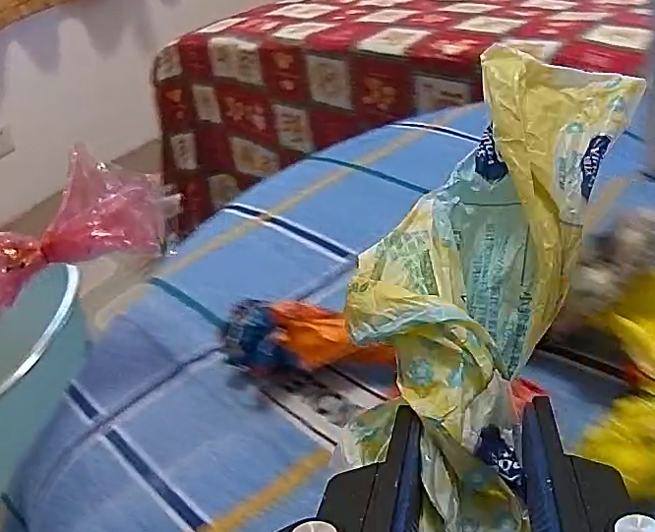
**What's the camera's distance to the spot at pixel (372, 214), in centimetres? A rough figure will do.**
37 centimetres

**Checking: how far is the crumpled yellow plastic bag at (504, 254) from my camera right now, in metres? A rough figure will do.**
0.13 metres

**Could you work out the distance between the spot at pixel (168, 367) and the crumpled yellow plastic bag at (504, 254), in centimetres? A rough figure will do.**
19 centimetres

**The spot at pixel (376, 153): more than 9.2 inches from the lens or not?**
yep

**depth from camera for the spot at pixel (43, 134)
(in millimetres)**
1788 millimetres

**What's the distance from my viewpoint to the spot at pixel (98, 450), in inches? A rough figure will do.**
9 inches

